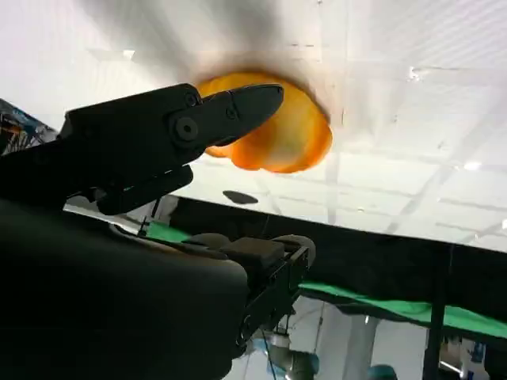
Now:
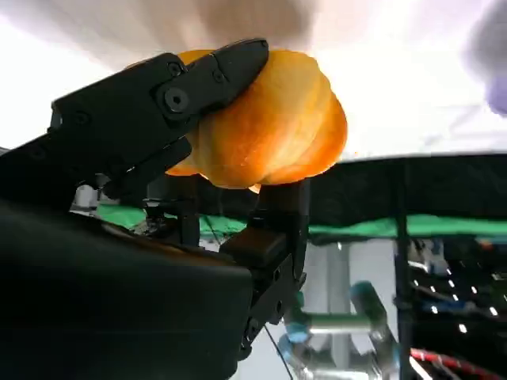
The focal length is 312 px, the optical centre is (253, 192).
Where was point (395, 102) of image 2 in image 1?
[448, 192]
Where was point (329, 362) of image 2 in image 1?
out of view
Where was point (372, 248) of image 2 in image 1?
[403, 334]
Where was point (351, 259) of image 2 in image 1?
[377, 338]
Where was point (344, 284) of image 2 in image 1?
[363, 363]
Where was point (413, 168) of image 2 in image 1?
[460, 257]
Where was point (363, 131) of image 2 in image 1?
[414, 210]
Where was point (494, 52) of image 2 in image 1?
out of view
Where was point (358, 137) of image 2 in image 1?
[408, 214]
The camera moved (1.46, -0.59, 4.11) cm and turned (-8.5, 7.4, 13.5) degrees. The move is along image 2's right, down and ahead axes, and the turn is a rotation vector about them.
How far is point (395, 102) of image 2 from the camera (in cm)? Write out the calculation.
Same point in image 1: (448, 192)
Lens distortion: small
Corrected for the turn = (448, 192) rotated by (8.5, -7.4, -13.5) degrees = (389, 108)
Parallax in x = 389 - 395 = -6 px, too small to triangulate
Estimated depth ≈ 24.5 cm
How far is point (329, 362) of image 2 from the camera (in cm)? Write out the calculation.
Same point in image 1: out of view, so can't triangulate
Estimated depth ≈ 148.7 cm
